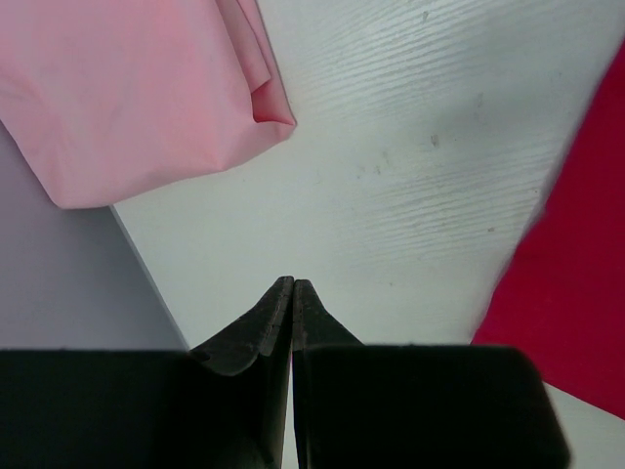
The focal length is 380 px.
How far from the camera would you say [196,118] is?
0.243 meters

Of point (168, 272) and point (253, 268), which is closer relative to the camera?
point (253, 268)

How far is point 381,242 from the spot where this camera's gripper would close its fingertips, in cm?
12.1

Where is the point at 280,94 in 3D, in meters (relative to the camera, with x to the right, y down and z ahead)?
(-0.017, -0.090, 0.233)

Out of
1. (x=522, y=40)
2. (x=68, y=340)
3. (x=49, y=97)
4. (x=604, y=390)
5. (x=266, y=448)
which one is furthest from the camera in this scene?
(x=68, y=340)

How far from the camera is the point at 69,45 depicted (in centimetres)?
25.8

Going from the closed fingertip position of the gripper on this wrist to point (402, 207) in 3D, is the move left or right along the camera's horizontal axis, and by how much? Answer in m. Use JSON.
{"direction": "right", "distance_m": 0.065}

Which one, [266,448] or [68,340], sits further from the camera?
[68,340]

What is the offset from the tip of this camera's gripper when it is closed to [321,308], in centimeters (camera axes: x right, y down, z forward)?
(0.9, 0.2, -4.1)

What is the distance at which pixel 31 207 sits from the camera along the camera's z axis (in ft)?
1.101

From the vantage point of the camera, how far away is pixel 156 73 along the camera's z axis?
24.1 cm

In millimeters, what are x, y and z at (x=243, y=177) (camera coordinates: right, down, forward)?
(-47, -46, 276)

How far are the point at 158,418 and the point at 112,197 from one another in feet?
1.050

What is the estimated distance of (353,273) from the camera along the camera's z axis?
275mm

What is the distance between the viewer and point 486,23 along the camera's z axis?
0.184 meters

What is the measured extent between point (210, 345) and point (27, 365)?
0.166 ft

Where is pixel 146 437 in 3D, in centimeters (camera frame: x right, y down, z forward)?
(-1.3, 1.5, 3.0)

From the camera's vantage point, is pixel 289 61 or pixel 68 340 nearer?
pixel 289 61

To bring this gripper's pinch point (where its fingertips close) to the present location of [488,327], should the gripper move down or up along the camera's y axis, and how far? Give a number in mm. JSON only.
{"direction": "down", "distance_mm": 40}

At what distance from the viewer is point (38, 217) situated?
0.339m

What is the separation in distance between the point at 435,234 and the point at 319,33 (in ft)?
0.451

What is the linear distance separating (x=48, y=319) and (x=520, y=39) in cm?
39.9

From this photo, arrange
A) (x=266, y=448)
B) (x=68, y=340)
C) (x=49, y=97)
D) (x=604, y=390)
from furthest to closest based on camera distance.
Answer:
(x=68, y=340)
(x=49, y=97)
(x=604, y=390)
(x=266, y=448)

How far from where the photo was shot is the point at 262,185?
273mm

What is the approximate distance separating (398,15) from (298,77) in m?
0.066

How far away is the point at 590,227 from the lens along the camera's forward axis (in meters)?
0.200

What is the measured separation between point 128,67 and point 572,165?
0.885 feet
